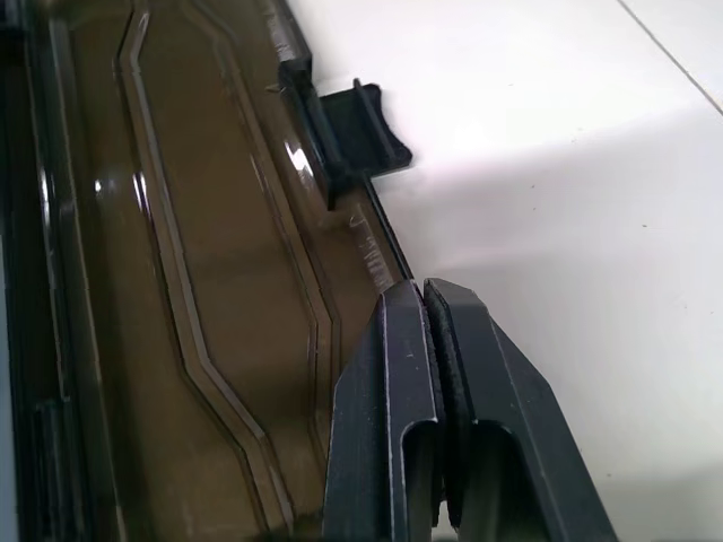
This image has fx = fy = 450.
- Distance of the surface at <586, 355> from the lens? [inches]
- 4.5 inches.
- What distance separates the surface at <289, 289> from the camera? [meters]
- 0.111 meters.
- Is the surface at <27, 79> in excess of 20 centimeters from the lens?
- No.
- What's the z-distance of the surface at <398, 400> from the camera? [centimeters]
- 6.2 centimeters.
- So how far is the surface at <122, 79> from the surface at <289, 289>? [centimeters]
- 9.0 centimeters.
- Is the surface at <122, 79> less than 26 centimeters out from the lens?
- Yes.
